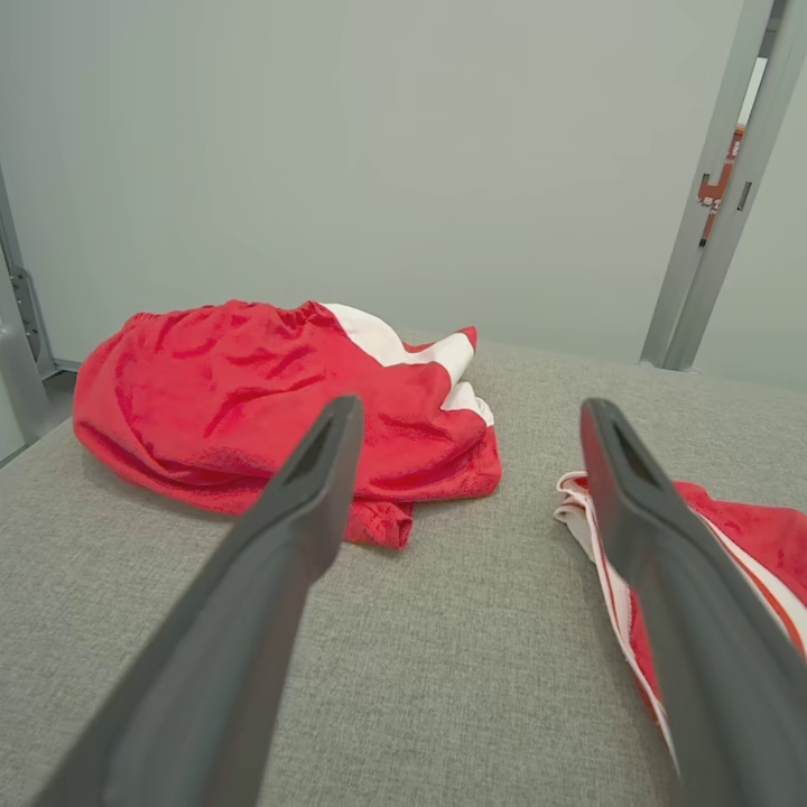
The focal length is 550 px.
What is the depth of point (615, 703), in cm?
20.7
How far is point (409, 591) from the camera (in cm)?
24.1
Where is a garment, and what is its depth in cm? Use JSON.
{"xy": [207, 385], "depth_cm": 32.1}
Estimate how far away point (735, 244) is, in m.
0.698
